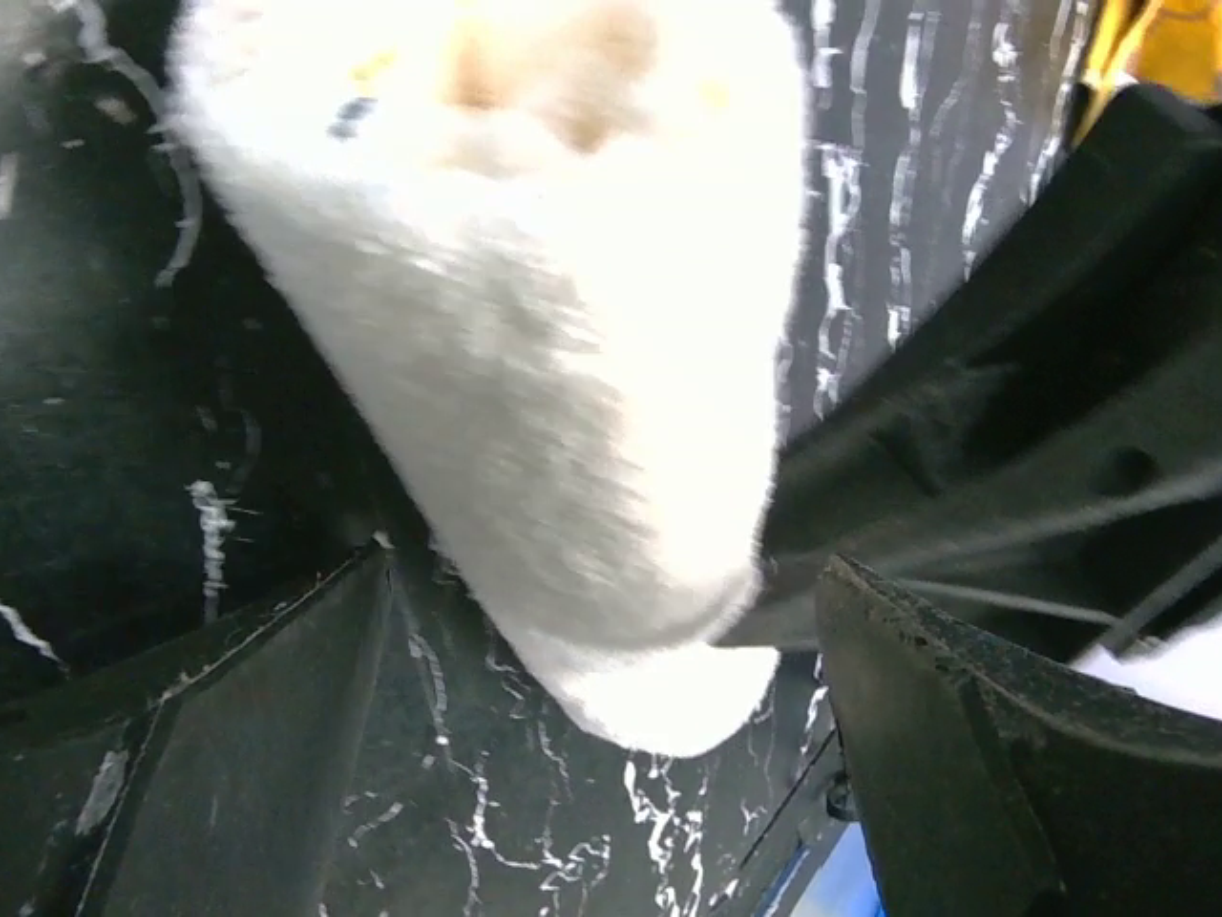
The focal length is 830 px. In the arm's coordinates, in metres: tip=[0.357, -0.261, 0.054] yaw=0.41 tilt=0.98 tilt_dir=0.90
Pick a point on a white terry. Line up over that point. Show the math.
White terry: pixel (529, 249)
Where the gripper would land: (596, 570)
Gap right in the picture ≈ -0.033 m
Gap up in the picture ≈ 0.065 m
Picture right, in the arm's axes = (cos(yaw), sin(yaw)) = (cos(0.41), sin(0.41)) = (0.917, 0.399)
Picture up, in the arm's axes = (-sin(yaw), cos(yaw)) = (-0.399, 0.917)
Move = gap right × picture right + gap up × picture up = -0.033 × (0.917, 0.399) + 0.065 × (-0.399, 0.917) = (-0.056, 0.046) m
Target = tip + move = (0.357, -0.261) + (-0.056, 0.046) = (0.301, -0.215) m
Distance to move = √((-0.056)² + 0.046²) = 0.072 m
Already lined up (within 0.02 m)? 0.072 ≥ 0.02, so no
